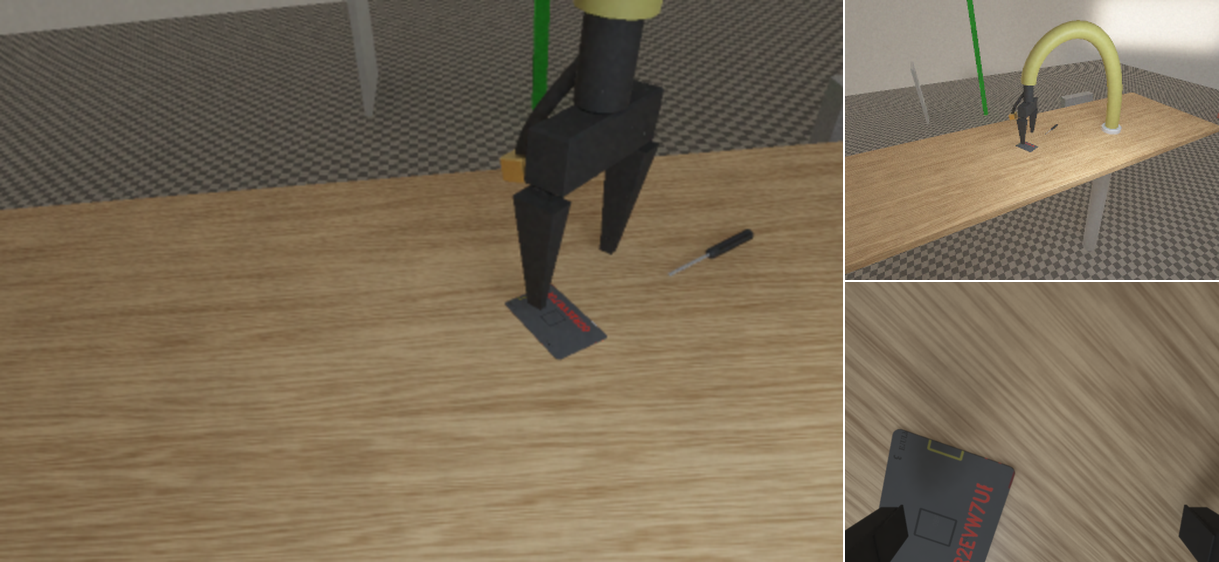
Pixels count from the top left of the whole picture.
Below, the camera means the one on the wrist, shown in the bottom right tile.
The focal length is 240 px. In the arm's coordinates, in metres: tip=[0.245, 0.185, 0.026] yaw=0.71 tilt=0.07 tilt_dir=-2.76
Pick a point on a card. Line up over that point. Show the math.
Card: at (942, 508)
Spot straight below the gripper: (1044, 505)
Offset right in the image ~ -0.045 m
Offset up in the image ~ -0.002 m
Image right, in the arm's axes = (cos(yaw), sin(yaw)) = (cos(0.71), sin(0.71)) = (0.758, 0.652)
Image up, in the arm's axes = (-sin(yaw), cos(yaw)) = (-0.652, 0.758)
Move = offset right * image right + offset up * image up = -0.045 * (0.758, 0.652) + (-0.002) * (-0.652, 0.758) = (-0.033, -0.031) m
Goal = tip + move = (0.245, 0.185) + (-0.033, -0.031) = (0.212, 0.154) m
Distance to move = sqrt((-0.033)**2 + (-0.031)**2) = 0.045 m
Lined up before moving (within 0.02 m)? 0.045 >= 0.02, so no
